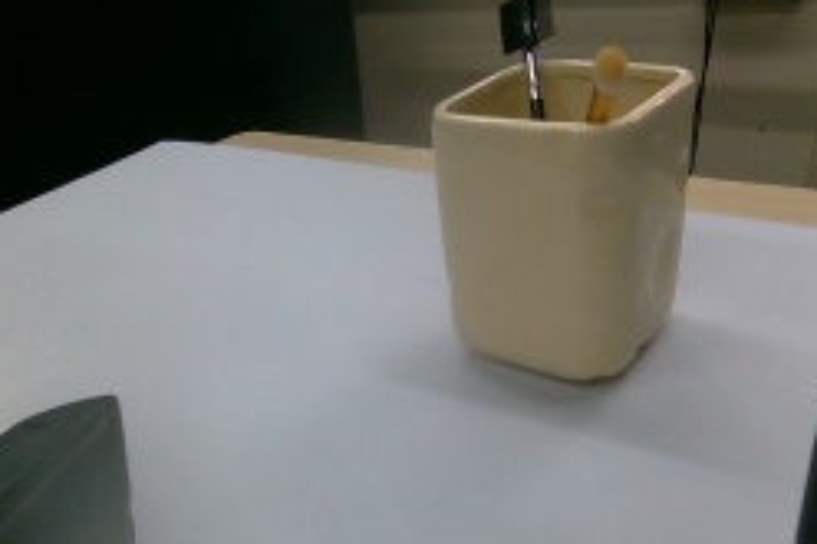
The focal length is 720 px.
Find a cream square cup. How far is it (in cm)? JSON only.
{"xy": [561, 186], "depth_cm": 24.8}
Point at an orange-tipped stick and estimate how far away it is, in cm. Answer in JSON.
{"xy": [611, 67], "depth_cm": 21.6}
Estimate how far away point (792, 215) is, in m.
0.445
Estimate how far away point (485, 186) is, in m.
0.267
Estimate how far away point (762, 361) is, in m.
0.300
